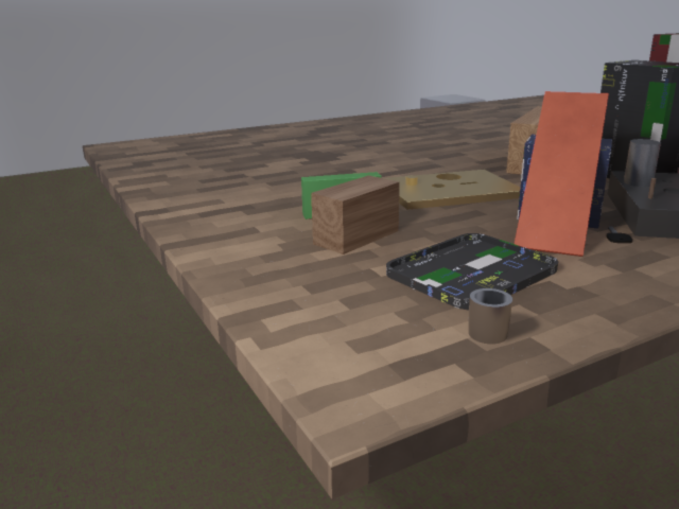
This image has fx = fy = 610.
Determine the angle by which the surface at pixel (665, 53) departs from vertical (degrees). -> 0°
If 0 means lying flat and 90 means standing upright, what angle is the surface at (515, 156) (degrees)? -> 90°
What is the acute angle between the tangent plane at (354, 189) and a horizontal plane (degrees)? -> 0°
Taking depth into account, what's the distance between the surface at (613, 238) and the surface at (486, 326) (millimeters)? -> 314 mm
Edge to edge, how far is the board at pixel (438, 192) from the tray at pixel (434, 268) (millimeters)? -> 137 mm
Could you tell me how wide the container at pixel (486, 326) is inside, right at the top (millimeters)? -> 27 mm
